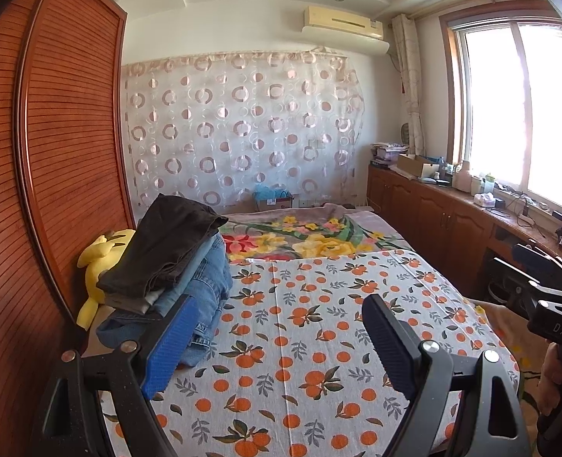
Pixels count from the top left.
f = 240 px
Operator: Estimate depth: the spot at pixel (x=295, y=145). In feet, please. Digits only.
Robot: 7.0
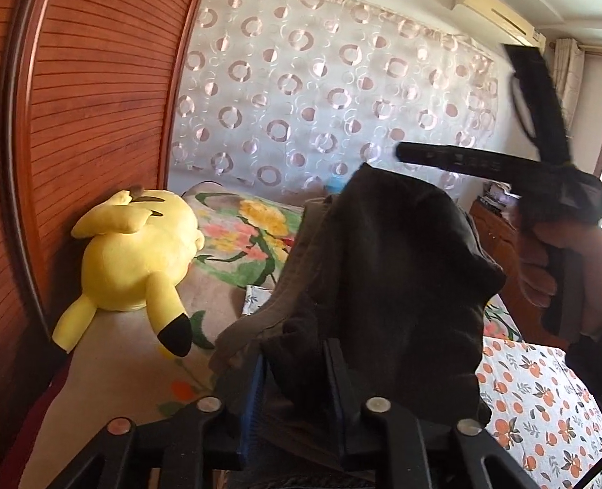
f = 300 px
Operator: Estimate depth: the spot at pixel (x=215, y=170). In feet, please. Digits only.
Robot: 6.5
